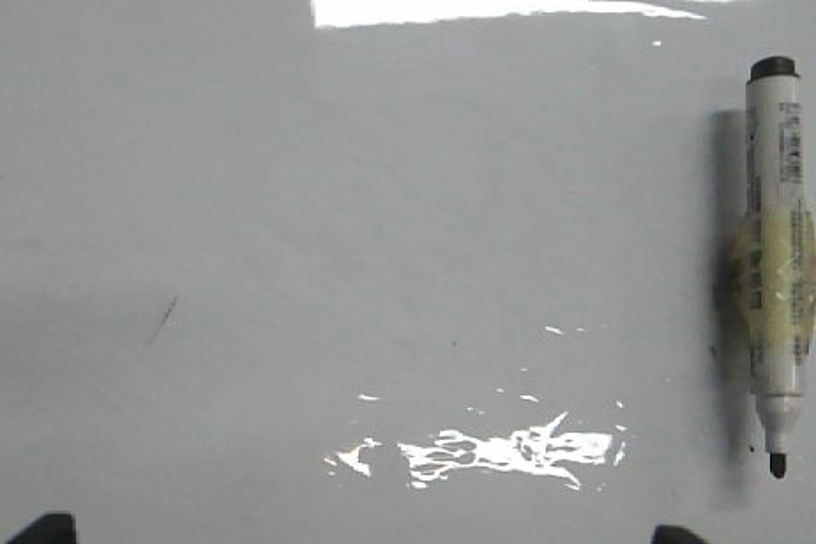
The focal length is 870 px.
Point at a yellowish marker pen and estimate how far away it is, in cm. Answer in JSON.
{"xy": [774, 255], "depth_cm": 26.8}
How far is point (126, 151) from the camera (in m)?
0.280
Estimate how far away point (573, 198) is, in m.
0.291
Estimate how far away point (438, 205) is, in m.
0.287
